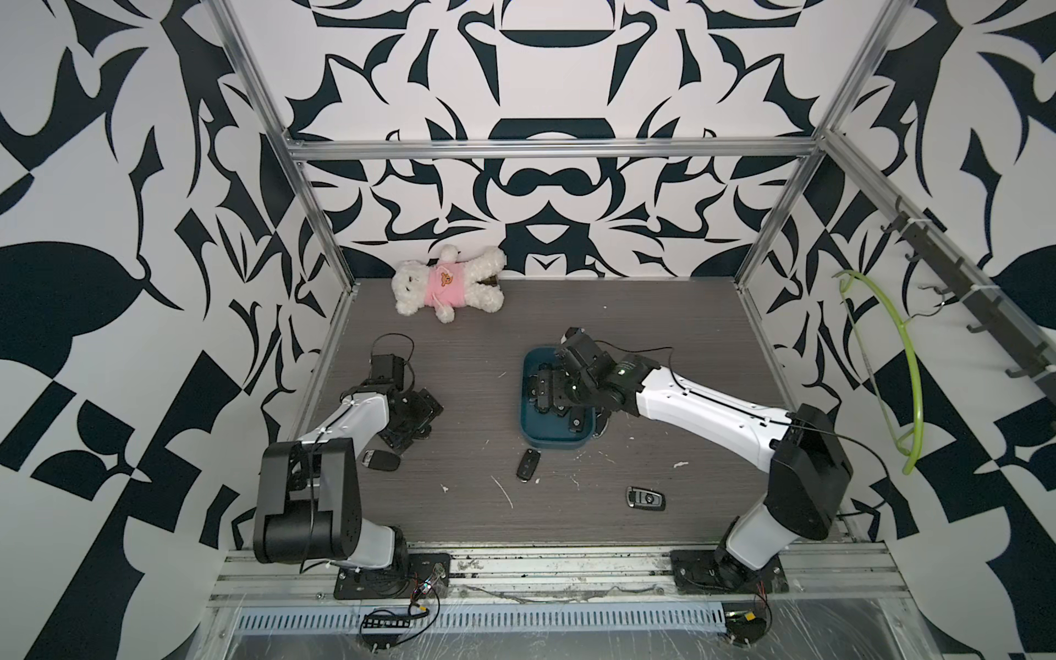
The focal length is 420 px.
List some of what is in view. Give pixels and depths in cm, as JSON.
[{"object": "silver black BMW key", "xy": [643, 499], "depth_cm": 82.8}, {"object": "black key below box", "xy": [528, 462], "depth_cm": 87.3}, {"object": "white plush bear pink shirt", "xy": [445, 285], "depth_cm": 110.2}]
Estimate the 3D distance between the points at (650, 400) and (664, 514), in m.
0.398
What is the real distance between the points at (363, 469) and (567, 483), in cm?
43.0
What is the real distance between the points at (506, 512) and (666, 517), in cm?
31.6
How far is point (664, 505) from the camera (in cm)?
82.5
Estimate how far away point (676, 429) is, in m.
0.561
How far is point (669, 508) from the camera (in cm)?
83.1
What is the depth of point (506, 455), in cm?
89.3
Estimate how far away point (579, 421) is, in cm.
92.5
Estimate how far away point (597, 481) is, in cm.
86.5
